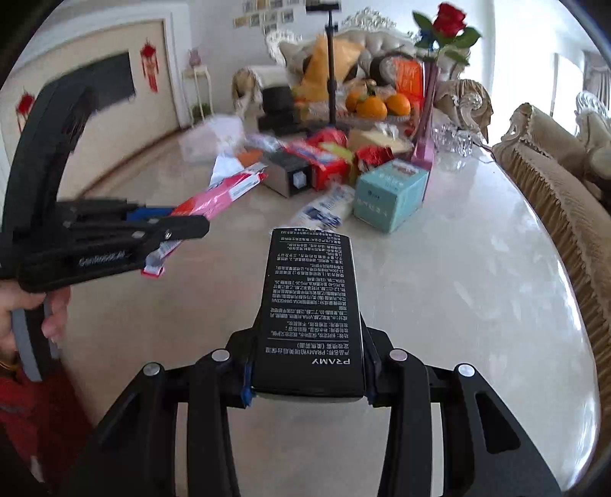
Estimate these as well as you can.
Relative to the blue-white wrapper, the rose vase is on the right in the image.
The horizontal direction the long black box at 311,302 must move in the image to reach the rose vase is right.
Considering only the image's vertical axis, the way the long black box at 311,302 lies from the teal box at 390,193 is down.
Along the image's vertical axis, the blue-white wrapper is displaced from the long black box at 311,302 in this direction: up.
